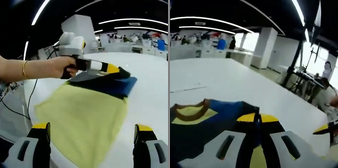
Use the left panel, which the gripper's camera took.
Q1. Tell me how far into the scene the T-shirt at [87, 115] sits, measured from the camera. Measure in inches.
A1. The camera is 7.9 in from the T-shirt at [87, 115].

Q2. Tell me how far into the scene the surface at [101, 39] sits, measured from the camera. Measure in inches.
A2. The camera is 87.4 in from the surface at [101, 39].

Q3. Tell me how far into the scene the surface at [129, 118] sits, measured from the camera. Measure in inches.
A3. The camera is 5.9 in from the surface at [129, 118].

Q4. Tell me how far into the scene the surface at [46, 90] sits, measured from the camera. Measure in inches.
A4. The camera is 17.3 in from the surface at [46, 90].

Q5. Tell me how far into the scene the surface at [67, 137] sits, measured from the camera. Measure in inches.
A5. The camera is 6.0 in from the surface at [67, 137].

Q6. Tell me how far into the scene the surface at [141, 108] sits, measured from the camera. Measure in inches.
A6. The camera is 6.2 in from the surface at [141, 108].

